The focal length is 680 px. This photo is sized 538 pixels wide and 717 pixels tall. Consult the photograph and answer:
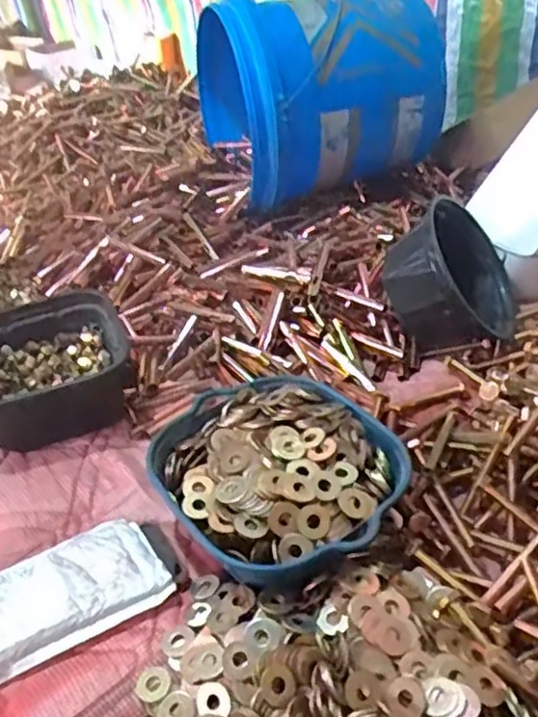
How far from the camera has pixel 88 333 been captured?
73.0 cm

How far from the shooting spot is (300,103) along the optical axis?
2.743 ft

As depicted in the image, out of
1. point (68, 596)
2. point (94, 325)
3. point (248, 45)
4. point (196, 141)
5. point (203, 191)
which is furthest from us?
point (196, 141)

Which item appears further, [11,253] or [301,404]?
[11,253]

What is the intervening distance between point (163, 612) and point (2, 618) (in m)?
0.118

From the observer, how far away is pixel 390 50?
0.857m

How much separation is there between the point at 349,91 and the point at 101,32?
1596 millimetres

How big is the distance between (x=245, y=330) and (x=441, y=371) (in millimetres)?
220

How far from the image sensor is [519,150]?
2.801 ft

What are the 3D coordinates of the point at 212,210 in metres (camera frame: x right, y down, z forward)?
(-0.079, -0.207, 0.958)

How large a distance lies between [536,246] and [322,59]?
33.8 centimetres

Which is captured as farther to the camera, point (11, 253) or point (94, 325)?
point (11, 253)

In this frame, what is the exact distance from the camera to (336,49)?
0.843m

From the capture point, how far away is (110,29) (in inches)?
84.54

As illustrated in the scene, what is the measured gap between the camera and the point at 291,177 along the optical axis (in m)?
0.899

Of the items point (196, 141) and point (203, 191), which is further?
point (196, 141)

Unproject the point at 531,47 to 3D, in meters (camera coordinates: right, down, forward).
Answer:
(0.381, -0.451, 1.021)

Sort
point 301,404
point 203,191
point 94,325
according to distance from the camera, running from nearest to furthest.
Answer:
point 301,404 < point 94,325 < point 203,191

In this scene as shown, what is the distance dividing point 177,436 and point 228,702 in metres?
0.220

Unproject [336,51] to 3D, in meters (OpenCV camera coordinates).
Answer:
(0.081, -0.372, 0.840)

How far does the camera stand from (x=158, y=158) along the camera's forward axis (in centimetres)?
104.7

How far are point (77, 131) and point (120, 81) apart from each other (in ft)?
0.455

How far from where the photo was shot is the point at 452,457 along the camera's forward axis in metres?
0.628
